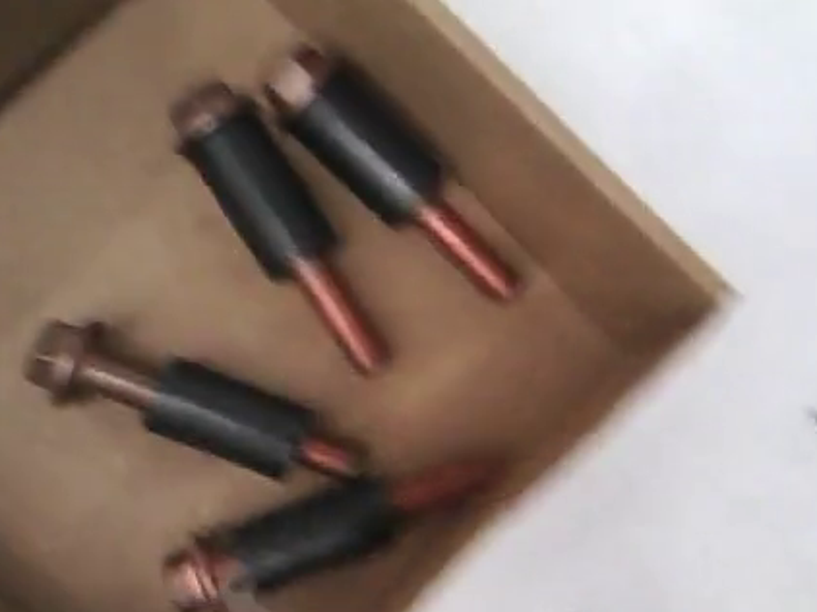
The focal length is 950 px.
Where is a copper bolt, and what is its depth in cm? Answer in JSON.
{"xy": [316, 275], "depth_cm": 20.8}
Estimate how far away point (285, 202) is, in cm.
20.5
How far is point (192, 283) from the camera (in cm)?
21.5
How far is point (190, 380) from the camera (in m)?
0.20
